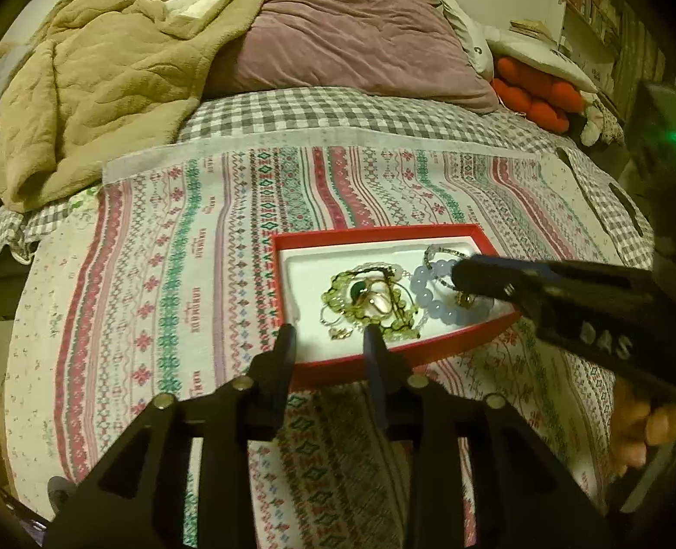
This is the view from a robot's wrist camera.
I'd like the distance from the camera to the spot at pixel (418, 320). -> Approx. 17.0 centimeters.
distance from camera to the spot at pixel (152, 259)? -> Approx. 21.2 centimeters.
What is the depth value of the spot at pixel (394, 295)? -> Approx. 17.7 centimeters.
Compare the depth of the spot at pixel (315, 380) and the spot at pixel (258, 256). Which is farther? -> The spot at pixel (258, 256).
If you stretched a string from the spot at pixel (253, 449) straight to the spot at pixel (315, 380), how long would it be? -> Approx. 6.3 centimeters.
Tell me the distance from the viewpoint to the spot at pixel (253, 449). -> Approx. 13.6 centimeters.
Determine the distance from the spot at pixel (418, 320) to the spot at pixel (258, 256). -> Approx. 14.2 centimeters.
